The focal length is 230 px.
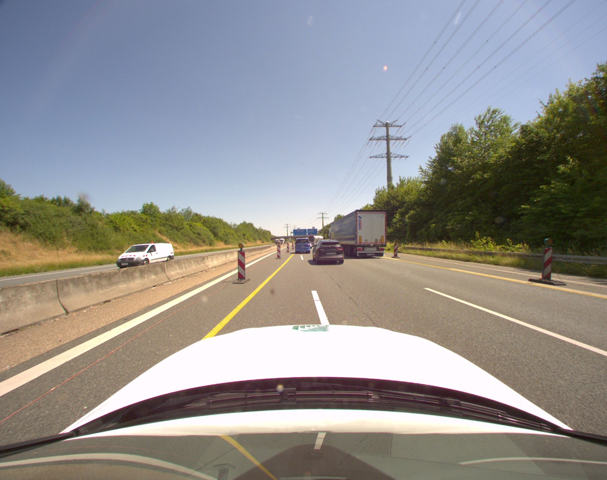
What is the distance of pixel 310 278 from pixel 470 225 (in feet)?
63.5

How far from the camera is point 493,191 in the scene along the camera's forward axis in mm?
21281

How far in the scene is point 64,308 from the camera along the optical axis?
5.00m

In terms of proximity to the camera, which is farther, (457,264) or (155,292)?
(457,264)

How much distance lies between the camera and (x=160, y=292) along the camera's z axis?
22.9 ft

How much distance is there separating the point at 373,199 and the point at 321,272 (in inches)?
2023

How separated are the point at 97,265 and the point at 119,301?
85.2 feet

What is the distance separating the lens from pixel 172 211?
5672 cm

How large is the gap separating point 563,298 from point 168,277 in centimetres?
1238

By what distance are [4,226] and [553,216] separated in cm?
4883

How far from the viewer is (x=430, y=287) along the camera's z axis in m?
7.08

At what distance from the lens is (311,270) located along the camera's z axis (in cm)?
1147

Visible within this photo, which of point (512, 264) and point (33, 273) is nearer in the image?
point (512, 264)

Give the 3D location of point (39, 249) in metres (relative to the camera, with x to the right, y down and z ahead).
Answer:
(-28.66, 1.08, 24.27)

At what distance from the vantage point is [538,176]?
1642 cm

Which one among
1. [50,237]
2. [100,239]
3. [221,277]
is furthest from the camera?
[100,239]

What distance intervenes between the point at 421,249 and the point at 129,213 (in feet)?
164

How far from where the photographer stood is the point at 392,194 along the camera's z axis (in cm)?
4461

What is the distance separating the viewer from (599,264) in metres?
8.82

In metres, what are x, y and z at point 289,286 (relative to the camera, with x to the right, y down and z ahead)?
(-0.60, 1.57, 7.50)

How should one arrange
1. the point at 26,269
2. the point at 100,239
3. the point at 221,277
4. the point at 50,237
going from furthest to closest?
1. the point at 100,239
2. the point at 50,237
3. the point at 26,269
4. the point at 221,277

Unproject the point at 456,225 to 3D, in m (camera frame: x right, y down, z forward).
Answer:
(14.86, -1.33, 22.66)
